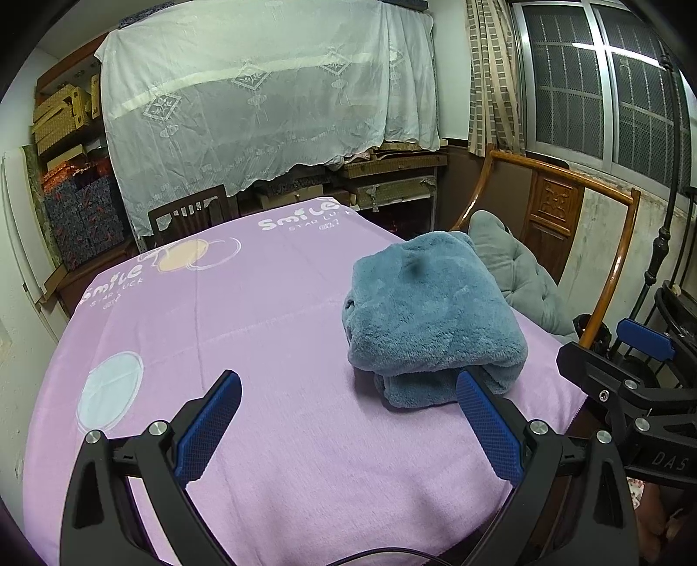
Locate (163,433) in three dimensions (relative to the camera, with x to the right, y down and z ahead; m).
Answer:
(-0.059, 0.043, 0.061)

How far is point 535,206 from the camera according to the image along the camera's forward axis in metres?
0.664

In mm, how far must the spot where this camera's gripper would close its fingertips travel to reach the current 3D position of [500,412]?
76

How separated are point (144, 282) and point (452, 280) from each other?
665 mm

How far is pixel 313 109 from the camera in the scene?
111.0 cm

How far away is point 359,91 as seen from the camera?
1134mm

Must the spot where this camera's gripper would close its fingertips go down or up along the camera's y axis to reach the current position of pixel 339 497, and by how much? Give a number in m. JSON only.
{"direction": "down", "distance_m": 0.133}

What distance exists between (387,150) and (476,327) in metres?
1.422

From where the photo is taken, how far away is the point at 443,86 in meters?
1.271

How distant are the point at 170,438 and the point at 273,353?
0.271 meters

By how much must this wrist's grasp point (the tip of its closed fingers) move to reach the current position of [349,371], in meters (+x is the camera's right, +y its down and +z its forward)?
(0.000, 0.051, 0.169)

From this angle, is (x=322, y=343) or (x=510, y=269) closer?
(x=322, y=343)

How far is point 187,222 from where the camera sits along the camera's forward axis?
104.1 cm

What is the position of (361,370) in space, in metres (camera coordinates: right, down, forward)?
(0.014, 0.085, 0.299)

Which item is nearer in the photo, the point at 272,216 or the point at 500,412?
the point at 500,412

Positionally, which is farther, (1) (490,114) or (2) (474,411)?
(1) (490,114)

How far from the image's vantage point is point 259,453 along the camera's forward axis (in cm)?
21.5

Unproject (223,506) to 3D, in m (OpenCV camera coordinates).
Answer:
(-0.112, 0.187, 0.163)

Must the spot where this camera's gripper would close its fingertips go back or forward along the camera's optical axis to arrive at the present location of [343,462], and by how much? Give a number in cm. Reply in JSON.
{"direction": "forward", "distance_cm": 7.5}

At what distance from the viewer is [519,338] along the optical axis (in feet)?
0.684

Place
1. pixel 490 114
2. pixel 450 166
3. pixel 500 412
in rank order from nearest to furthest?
pixel 500 412 → pixel 490 114 → pixel 450 166

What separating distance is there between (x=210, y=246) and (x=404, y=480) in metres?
0.672

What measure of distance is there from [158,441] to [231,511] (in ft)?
0.597

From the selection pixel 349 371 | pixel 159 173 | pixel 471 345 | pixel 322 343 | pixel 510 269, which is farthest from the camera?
pixel 159 173

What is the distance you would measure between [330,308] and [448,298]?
19.0 cm

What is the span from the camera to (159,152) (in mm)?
846

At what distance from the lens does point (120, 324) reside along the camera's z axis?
393 millimetres
